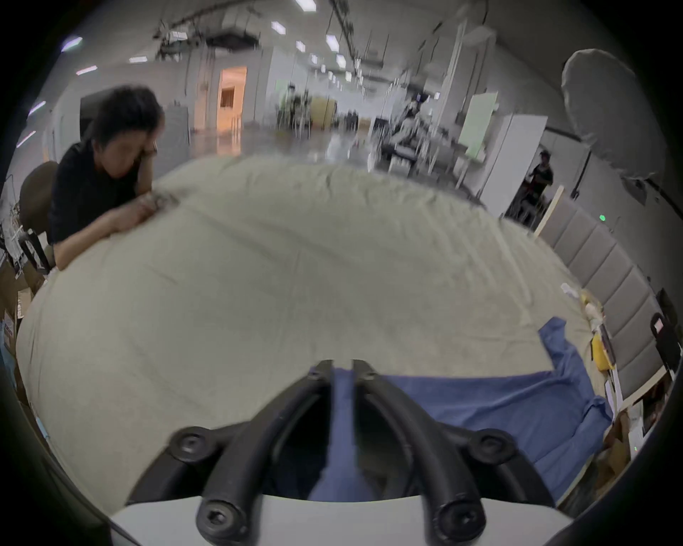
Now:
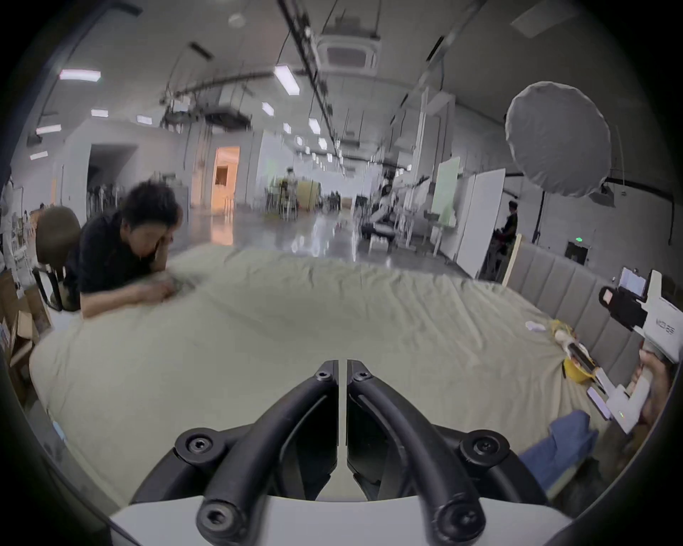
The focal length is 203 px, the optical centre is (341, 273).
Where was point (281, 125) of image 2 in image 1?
[293, 43]
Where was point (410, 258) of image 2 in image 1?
[433, 185]
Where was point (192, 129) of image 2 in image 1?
[192, 56]
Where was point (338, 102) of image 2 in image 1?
[360, 21]
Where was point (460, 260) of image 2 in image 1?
[483, 197]
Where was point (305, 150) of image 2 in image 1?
[320, 68]
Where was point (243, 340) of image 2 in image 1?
[230, 264]
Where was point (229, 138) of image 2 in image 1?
[234, 58]
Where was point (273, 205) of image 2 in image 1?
[284, 122]
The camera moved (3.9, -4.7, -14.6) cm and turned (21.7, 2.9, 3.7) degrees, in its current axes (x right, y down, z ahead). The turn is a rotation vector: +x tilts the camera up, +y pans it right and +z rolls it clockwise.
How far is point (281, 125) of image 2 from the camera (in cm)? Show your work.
Match in image 1: (293, 43)
Lens distortion: too large to triangulate
Depth by eye ≈ 598.1 cm
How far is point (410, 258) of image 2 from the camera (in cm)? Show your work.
Match in image 1: (433, 185)
Lens distortion: too large to triangulate
Depth by eye ≈ 328.3 cm
